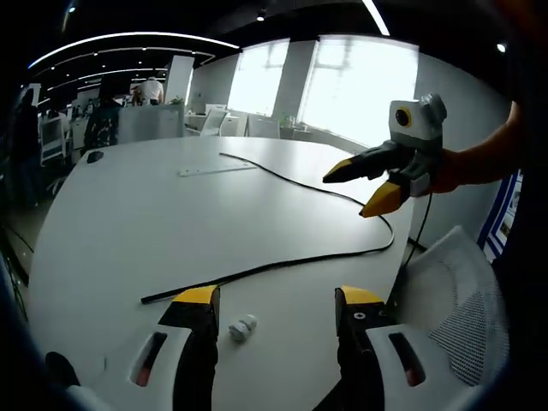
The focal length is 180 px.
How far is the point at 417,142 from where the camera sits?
0.16m

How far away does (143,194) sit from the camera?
13.82 inches

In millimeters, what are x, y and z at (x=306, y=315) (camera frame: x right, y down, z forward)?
(38, 143, 209)

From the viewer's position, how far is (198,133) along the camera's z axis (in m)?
2.30

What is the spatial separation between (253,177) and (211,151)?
0.33m

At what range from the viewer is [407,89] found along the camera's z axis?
1.59m

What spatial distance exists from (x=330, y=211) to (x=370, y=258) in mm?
189

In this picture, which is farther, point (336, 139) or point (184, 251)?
point (336, 139)

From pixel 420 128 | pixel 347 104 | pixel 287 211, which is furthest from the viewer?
pixel 347 104

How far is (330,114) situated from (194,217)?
9.686ft

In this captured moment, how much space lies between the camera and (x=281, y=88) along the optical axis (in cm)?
313.6

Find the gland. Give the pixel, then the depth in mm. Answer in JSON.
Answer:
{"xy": [241, 325], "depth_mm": 171}

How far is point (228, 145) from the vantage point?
2.999 feet

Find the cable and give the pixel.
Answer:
[282, 265]

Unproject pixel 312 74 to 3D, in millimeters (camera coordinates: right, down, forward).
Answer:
(636, -2453, 2623)

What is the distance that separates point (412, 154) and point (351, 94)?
283.6 centimetres

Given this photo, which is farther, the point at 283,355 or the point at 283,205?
the point at 283,205

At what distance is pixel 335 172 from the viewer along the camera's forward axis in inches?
7.89

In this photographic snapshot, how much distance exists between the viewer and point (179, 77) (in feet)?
14.88
